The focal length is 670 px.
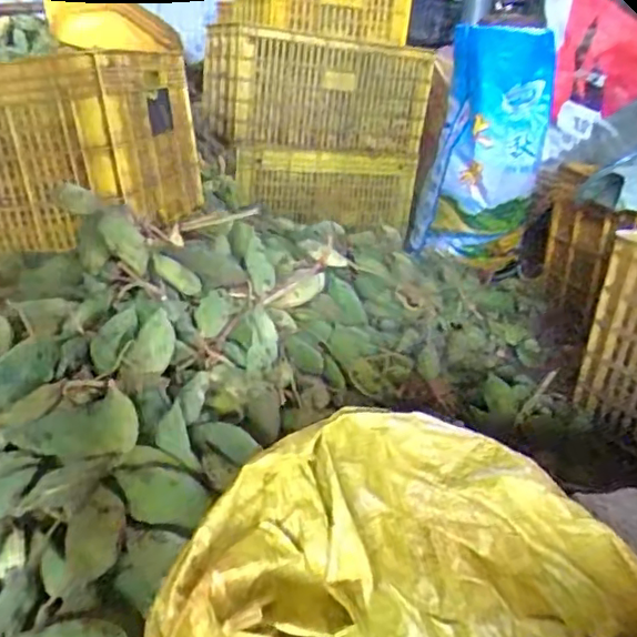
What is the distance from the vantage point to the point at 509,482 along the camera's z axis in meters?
0.398

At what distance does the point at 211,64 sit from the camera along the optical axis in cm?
188.7

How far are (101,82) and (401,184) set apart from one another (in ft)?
3.550

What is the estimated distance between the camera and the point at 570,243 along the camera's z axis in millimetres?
1429

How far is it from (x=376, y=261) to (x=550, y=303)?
46.9cm

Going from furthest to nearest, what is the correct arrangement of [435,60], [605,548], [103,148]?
[435,60] → [103,148] → [605,548]

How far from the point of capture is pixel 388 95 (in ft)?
6.005

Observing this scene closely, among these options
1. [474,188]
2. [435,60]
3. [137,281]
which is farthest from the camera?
[435,60]

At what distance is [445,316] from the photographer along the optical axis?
1.283 metres

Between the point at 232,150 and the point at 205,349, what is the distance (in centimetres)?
112.6

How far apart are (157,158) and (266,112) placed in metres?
0.679

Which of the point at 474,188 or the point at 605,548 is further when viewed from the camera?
the point at 474,188

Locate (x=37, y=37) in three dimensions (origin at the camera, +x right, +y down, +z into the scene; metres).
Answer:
(-0.842, -0.842, 2.005)

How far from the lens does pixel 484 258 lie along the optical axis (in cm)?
172.7

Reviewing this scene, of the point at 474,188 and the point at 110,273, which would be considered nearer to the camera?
the point at 110,273

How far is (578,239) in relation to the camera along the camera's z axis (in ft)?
4.652

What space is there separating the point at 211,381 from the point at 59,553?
23.5cm

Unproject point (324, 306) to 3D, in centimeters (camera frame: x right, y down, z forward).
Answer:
(0.9, -1.6, 93.4)

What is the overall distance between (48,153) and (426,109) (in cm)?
117.4

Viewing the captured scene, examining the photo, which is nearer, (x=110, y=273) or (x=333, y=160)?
(x=110, y=273)

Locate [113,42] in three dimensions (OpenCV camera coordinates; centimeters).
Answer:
(-58.6, -78.9, 191.6)

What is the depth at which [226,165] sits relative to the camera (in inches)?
70.07

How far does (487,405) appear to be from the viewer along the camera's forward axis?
100.6cm
